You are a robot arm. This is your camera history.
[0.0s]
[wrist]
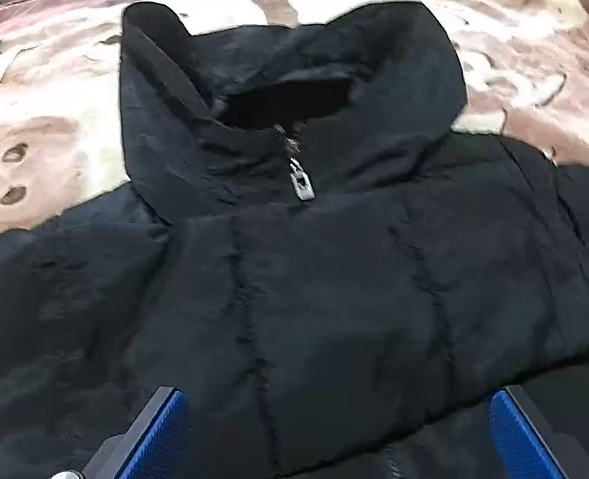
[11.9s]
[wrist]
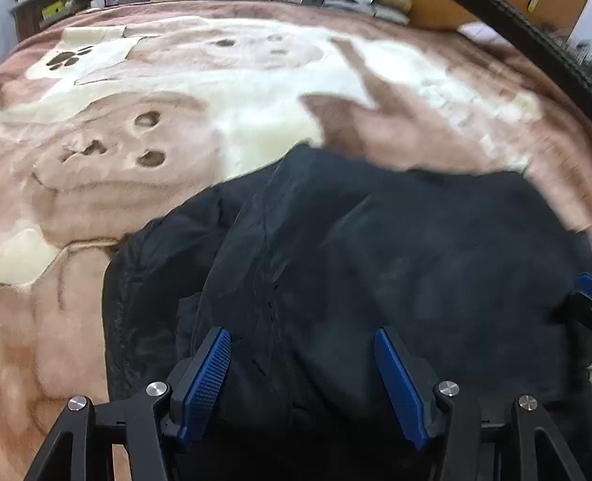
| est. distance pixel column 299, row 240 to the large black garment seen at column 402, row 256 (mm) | 57 |
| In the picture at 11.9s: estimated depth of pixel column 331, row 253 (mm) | 153 |
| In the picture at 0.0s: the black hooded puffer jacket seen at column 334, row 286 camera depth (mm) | 225 |
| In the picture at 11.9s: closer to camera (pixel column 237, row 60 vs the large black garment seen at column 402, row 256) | large black garment seen at column 402, row 256 |
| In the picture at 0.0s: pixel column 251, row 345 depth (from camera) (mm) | 205 |
